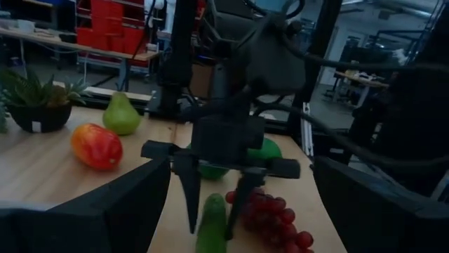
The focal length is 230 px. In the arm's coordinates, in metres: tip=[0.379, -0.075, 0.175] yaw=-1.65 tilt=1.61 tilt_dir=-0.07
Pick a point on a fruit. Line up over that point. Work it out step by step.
Fruit: pixel (97, 148)
Going straight down, the gripper lands: below the image
Gap right in the image ≈ -0.189 m
Gap up in the image ≈ 0.224 m
Image right, in the arm's axes = (cos(yaw), sin(yaw)) = (cos(-1.65), sin(-1.65)) = (-0.079, -0.997)
Image up, in the arm's axes = (-sin(yaw), cos(yaw)) = (0.997, -0.079)
Move = gap right × image right + gap up × image up = -0.189 × (-0.079, -0.997) + 0.224 × (0.997, -0.079) = (0.238, 0.171) m
Goal = tip + move = (0.379, -0.075) + (0.238, 0.171) = (0.617, 0.096) m
Distance to move = √(0.238² + 0.171²) = 0.293 m
Lined up before the move (within 0.02 m)? 0.293 ≥ 0.02, so no
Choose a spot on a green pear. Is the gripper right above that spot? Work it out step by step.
Green pear: pixel (122, 119)
Going straight down, the gripper lands: below the image
Gap right in the image ≈ -0.208 m
Gap up in the image ≈ 0.353 m
Image right, in the arm's axes = (cos(yaw), sin(yaw)) = (cos(-1.65), sin(-1.65)) = (-0.079, -0.997)
Image up, in the arm's axes = (-sin(yaw), cos(yaw)) = (0.997, -0.079)
Move = gap right × image right + gap up × image up = -0.208 × (-0.079, -0.997) + 0.353 × (0.997, -0.079) = (0.368, 0.179) m
Goal = tip + move = (0.379, -0.075) + (0.368, 0.179) = (0.747, 0.104) m
Distance to move = √(0.368² + 0.179²) = 0.409 m
Lined up (within 0.02 m)? 0.409 ≥ 0.02, so no
